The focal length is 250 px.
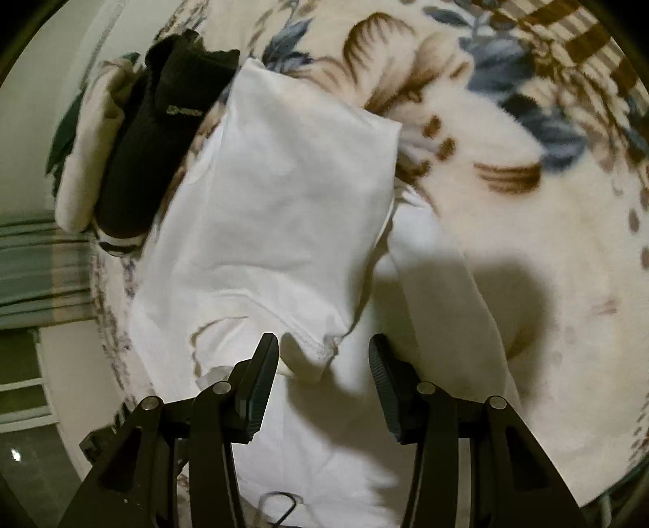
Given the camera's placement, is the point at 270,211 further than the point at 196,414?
Yes

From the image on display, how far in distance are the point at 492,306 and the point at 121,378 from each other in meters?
1.161

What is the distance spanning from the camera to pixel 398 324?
0.119 metres

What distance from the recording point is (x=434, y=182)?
4.17 inches

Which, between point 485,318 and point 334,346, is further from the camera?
point 334,346

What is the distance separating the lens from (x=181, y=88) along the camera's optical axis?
0.508 ft

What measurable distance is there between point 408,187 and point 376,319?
0.069m

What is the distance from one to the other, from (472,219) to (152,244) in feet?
1.218

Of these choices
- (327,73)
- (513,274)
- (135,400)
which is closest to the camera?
(513,274)

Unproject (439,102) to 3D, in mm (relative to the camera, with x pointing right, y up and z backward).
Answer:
(60, 91, -96)

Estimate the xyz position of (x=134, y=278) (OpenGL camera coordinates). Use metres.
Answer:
(-0.358, -0.002, -0.367)

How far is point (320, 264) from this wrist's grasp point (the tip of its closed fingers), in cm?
4.3

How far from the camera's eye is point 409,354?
0.117 meters

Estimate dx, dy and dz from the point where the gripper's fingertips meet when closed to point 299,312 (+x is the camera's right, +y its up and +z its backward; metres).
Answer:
(-0.016, 0.016, -0.015)

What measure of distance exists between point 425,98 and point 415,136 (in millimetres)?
25

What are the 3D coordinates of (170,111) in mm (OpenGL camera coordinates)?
(-151, 162, -168)

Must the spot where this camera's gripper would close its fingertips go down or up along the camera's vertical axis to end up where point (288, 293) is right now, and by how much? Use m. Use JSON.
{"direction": "up", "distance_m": 0.027}

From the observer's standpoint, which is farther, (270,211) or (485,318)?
(270,211)

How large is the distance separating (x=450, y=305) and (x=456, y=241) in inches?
1.18

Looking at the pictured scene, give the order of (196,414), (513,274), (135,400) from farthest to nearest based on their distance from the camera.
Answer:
(135,400), (513,274), (196,414)

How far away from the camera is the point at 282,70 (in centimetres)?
14.1

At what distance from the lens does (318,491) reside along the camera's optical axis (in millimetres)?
152

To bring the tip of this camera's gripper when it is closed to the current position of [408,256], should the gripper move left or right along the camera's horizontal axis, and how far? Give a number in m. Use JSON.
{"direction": "right", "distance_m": 0.039}

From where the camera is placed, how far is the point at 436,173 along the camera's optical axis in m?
0.105

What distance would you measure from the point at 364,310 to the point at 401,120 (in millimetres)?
104

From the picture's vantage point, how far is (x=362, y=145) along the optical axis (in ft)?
0.319

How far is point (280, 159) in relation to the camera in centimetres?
11.9
